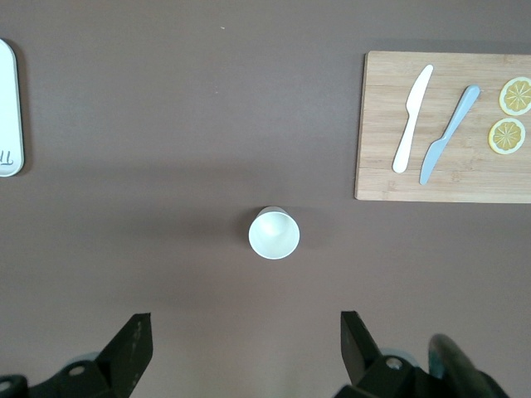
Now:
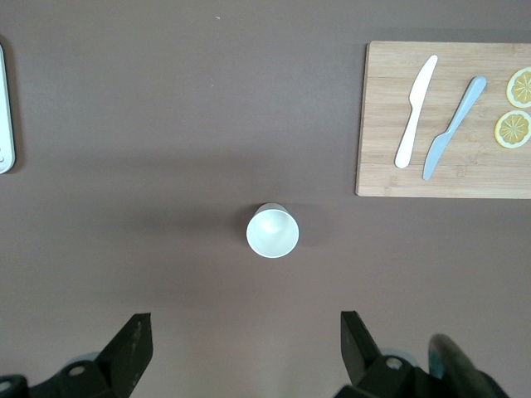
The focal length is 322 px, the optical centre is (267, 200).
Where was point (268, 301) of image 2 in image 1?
[269, 303]
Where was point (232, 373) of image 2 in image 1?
[233, 375]
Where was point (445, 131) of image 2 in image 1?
[441, 137]
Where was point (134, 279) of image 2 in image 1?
[137, 280]
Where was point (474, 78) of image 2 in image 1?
[468, 87]
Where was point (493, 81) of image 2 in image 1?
[486, 90]
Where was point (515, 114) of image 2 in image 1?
[508, 122]
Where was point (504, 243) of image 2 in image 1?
[499, 247]
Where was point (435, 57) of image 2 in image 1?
[430, 67]
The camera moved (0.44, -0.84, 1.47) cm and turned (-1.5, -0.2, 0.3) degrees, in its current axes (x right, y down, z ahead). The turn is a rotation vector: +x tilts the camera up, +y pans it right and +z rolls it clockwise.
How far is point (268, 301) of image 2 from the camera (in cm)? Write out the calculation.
Match in image 1: (269, 303)
Lens distortion: small
Without the rotation = (269, 303) rotated by (1.5, 0.2, -0.3) degrees = (271, 294)
Parallax in y = 294 - 301 = -7 px, too small to triangulate
Estimated depth ≈ 59.2 cm
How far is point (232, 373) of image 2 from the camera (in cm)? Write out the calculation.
Match in image 1: (233, 375)
Lens distortion: small
Without the rotation = (233, 375) rotated by (1.5, 0.2, -0.3) degrees = (235, 364)
Parallax in y = 364 - 373 = -9 px, too small to triangulate
Estimated depth ≈ 62.6 cm
